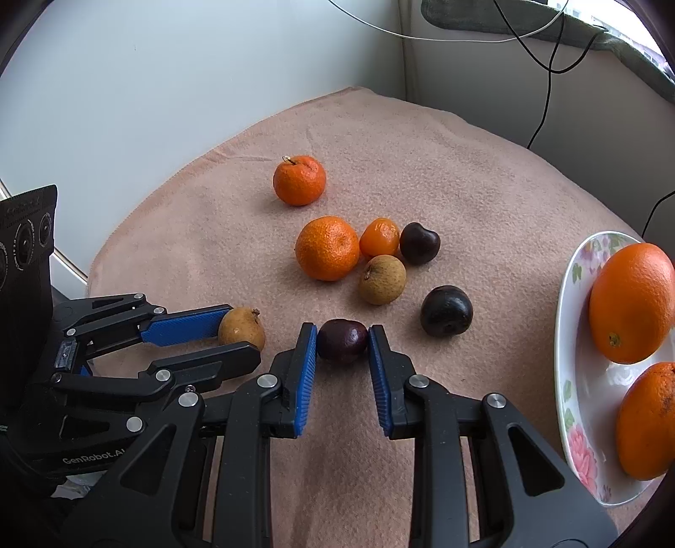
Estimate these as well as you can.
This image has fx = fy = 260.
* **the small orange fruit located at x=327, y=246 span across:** 3.6 centimeters
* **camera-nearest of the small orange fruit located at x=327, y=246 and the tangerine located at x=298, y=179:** the small orange fruit
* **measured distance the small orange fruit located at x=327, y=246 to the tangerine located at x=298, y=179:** 7.0 centimeters
